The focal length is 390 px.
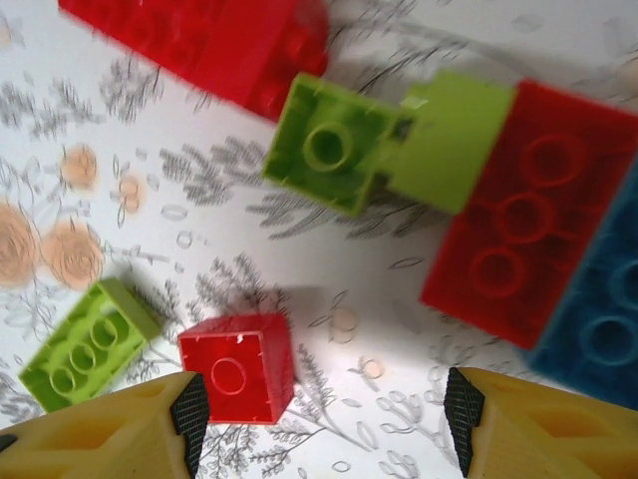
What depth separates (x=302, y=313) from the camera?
143 millimetres

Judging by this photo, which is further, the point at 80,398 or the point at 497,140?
the point at 80,398

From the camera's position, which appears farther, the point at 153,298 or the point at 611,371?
the point at 153,298

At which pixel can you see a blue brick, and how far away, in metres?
[598, 334], 0.099 metres

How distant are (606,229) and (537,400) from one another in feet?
0.163

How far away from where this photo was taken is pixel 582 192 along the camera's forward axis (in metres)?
0.100

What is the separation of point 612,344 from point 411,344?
0.186 ft

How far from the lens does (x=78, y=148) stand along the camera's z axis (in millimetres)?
161

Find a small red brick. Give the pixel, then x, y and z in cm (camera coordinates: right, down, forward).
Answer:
(237, 379), at (-2.8, 4.7, 13.0)

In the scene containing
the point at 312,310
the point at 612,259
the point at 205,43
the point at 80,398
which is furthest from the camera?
the point at 80,398

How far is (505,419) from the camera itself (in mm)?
66

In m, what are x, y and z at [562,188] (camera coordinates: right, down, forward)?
(0.063, -0.013, 0.100)

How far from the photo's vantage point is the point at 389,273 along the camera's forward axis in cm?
13.3

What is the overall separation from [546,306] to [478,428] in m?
0.042

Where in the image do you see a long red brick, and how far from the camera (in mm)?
(538, 225), 102 mm

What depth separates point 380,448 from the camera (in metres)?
0.140

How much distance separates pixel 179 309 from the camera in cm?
15.6

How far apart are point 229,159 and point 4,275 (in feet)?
0.419

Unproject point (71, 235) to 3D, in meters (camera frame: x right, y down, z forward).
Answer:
(-0.108, -0.002, 0.166)

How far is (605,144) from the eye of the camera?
0.096 metres
